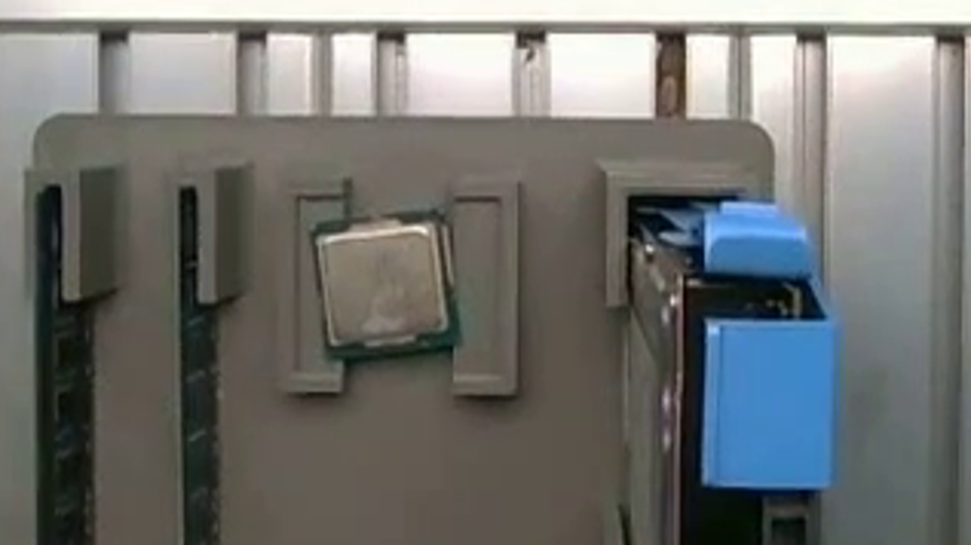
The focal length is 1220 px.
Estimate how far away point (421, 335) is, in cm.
32.8
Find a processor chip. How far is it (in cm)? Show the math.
Position in the image: (387, 267)
Edge pixels: (379, 220), (393, 354)
Apparent span = sqrt((393 - 379)^2 + (354 - 220)^2) = 135 px
True span ≈ 3.7 cm
Depth = focal length * true span / apparent span = 1220 * 3.7 / 135 = 33.4 cm
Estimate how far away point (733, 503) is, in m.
0.191
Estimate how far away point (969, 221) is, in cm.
34.7
